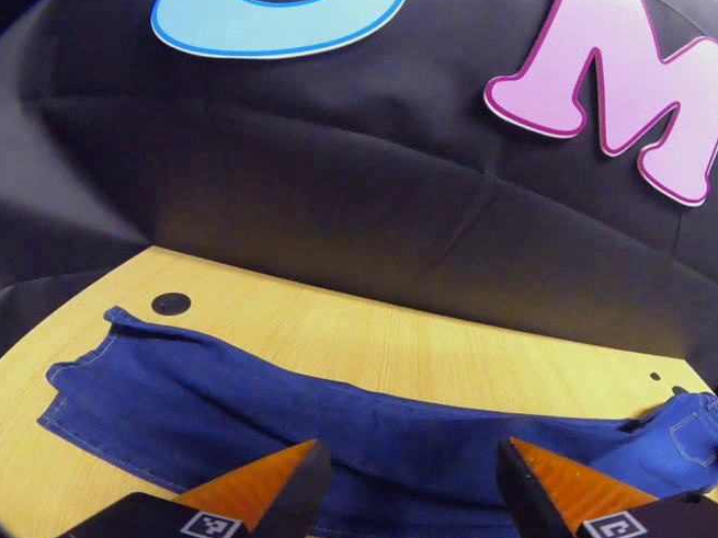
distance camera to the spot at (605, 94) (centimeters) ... 26.0
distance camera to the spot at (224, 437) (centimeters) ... 25.4
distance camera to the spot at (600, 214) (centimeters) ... 35.0
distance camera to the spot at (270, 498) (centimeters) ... 8.8
